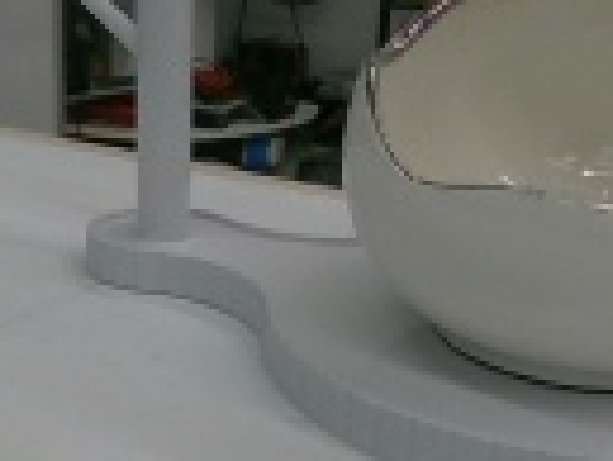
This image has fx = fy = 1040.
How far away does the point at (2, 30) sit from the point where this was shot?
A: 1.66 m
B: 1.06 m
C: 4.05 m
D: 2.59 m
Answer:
D
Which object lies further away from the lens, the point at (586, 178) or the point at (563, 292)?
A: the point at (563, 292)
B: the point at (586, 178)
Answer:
B
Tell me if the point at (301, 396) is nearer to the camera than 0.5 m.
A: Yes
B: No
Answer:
A
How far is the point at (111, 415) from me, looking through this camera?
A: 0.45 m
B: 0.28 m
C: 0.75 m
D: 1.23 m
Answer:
B
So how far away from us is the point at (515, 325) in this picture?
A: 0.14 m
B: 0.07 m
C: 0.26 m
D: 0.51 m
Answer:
C
